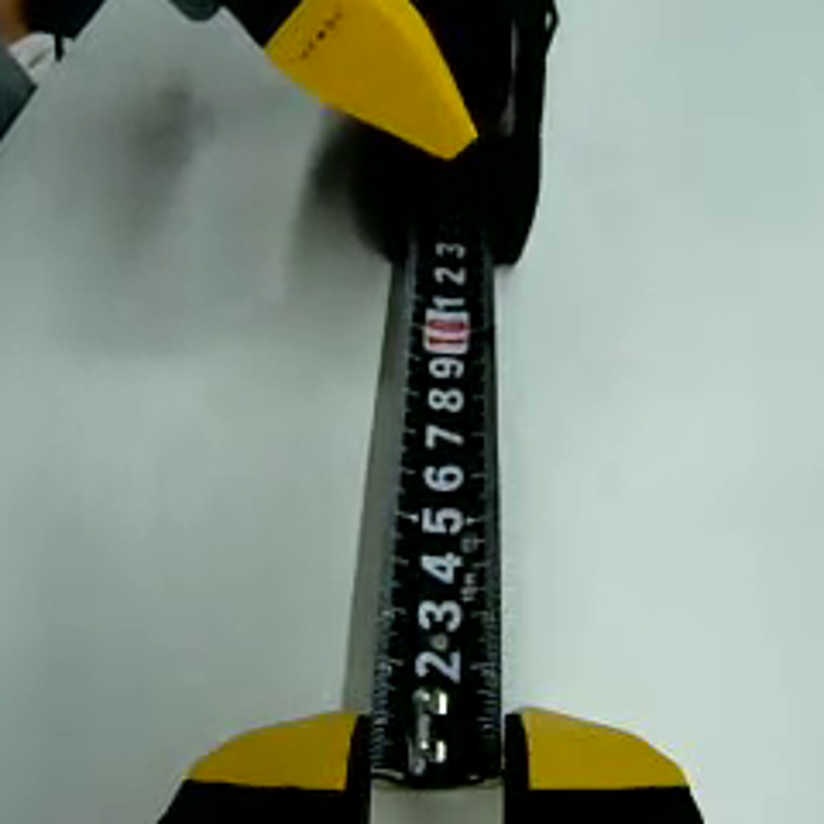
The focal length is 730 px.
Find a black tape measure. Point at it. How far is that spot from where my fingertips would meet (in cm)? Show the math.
Where the fingertips would meet: at (459, 686), depth ≈ 12.5 cm
Black tape measure: at (434, 715), depth ≈ 10.9 cm
Forward = object depth - fingertip depth = 10.9 - 12.5 = -1.6 cm
Right of the fingertips ≈ -0.5 cm
Down from the fingertips ≈ -0.2 cm
Total distance = sqrt(forward^2 + right^2 + down^2) = sqrt((-1.6)^2 + (-0.5)^2 + (-0.2)^2) = 1.7 cm
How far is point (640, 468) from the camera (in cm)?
17.0
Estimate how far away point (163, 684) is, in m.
0.14
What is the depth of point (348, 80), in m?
0.15
